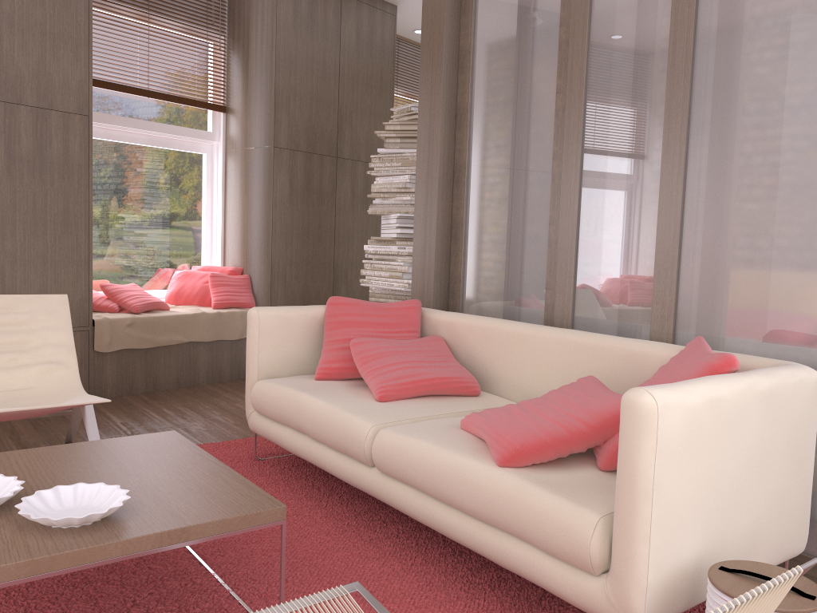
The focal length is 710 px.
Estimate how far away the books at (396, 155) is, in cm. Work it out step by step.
Endpoints: (370, 156), (416, 155)
Actual size ≈ 33.7 cm
Size in pixels = √((416 − 370)² + (156 − 155)²) = 46 px
Distance from the camera = focal length × actual size / size in pixels = 710 × 33.7 / 46 = 520.2 cm
